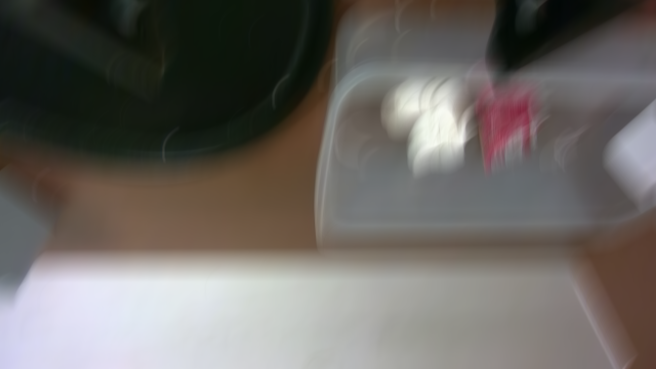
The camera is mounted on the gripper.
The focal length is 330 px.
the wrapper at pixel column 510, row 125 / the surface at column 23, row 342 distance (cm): 73
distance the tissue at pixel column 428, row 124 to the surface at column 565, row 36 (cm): 25
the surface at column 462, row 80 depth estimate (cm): 18
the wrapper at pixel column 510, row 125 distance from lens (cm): 32
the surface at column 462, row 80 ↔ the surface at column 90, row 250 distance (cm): 61
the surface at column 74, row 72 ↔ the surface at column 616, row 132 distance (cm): 51
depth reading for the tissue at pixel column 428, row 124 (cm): 31
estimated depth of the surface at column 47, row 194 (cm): 41
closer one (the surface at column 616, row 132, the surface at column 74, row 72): surface at column 74, row 72
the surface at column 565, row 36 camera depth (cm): 7
